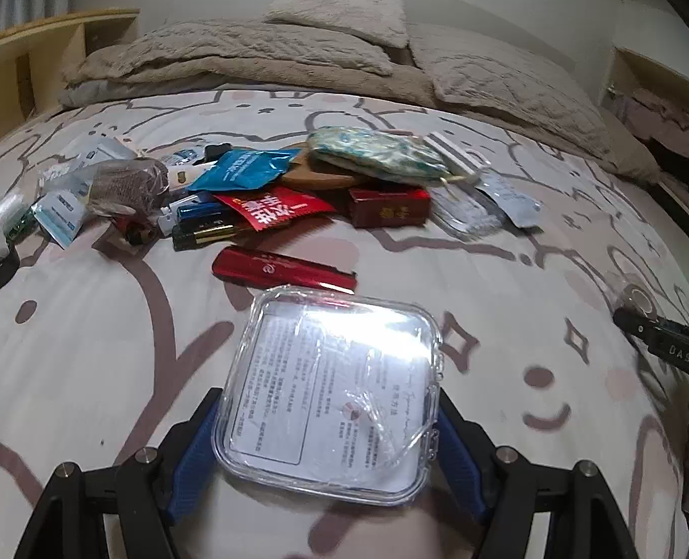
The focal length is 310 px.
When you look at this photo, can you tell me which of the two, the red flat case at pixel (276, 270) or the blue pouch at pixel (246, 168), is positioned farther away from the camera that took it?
The blue pouch.
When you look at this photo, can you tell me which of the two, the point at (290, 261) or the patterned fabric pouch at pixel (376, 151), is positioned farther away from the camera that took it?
The patterned fabric pouch at pixel (376, 151).
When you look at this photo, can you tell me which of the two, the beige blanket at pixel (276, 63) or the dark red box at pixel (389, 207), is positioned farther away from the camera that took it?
The beige blanket.
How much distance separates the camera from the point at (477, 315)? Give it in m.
0.162 m.
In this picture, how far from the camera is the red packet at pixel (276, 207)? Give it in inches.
7.1 in.
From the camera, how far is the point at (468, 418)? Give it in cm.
11.5 cm.
